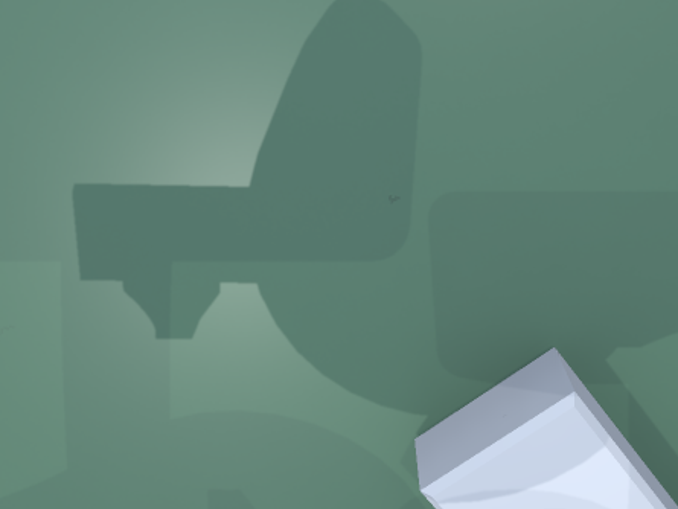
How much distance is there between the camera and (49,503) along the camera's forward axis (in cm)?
18.4

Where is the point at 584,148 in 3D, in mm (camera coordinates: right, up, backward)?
(43, 19, -155)

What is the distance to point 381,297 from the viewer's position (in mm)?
166

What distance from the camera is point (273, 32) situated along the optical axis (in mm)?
149

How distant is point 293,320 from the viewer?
6.61 inches

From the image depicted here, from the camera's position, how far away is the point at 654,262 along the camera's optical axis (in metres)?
0.162

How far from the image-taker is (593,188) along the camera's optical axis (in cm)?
15.7

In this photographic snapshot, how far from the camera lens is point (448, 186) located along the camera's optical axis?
15.8cm

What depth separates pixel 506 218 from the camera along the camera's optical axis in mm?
160

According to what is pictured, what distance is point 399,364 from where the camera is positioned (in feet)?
0.559

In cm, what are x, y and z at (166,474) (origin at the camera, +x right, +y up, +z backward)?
(-3.5, -4.5, -18.0)
